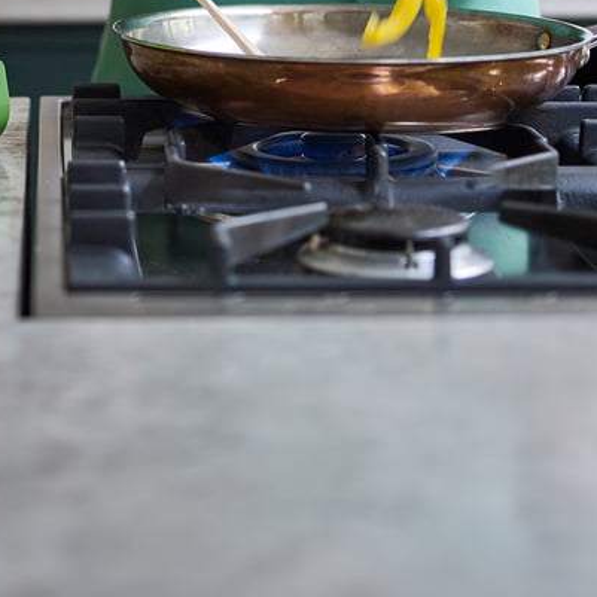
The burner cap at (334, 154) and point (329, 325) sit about 0.28 meters from each other.
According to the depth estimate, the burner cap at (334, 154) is 1.49 meters from the camera.
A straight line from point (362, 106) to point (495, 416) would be 0.29 meters long.
